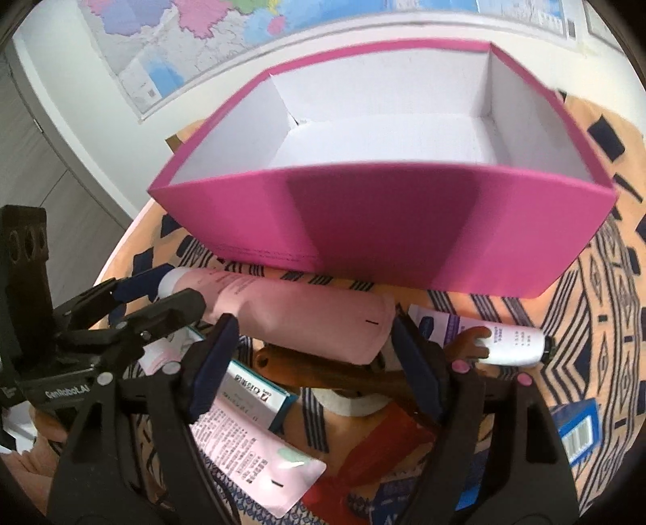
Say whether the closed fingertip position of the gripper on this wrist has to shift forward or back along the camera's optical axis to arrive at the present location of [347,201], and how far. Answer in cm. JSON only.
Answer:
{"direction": "back", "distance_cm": 2.4}

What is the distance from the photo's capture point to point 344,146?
27.4 cm

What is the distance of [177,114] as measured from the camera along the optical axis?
18.11 inches

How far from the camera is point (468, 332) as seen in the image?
0.109 meters

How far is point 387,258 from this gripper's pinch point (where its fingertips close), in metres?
0.054

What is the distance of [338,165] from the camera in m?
0.090

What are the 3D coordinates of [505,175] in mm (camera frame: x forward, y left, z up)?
(62, -65, 26)

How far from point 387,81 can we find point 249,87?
168 mm

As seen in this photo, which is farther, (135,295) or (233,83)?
(233,83)

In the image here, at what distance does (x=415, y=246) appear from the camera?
0.384 ft

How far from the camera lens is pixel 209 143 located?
217mm

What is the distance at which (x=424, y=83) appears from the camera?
22.0 centimetres

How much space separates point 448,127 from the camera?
0.762 feet

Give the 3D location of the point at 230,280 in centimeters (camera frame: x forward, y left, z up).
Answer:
(14.7, 5.1, -1.6)

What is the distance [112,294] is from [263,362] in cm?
13.1

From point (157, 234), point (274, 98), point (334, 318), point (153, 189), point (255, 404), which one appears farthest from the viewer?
point (157, 234)

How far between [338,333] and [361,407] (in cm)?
5.7

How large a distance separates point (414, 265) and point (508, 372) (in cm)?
9.5

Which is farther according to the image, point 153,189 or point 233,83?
point 233,83

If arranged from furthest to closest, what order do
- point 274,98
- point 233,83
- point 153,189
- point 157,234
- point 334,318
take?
point 233,83 → point 157,234 → point 274,98 → point 153,189 → point 334,318

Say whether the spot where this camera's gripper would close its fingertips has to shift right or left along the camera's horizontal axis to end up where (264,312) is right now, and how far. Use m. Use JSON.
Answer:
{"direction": "left", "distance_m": 0.026}

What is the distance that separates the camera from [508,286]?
0.385ft

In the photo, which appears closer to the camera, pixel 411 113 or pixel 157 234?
pixel 411 113

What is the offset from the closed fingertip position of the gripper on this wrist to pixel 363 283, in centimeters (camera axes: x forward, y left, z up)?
(4.7, -3.5, 1.5)

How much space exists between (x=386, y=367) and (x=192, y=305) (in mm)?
114

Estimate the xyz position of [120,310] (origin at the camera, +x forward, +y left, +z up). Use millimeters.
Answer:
(257, 263, -78)

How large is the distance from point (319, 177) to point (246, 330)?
90 mm
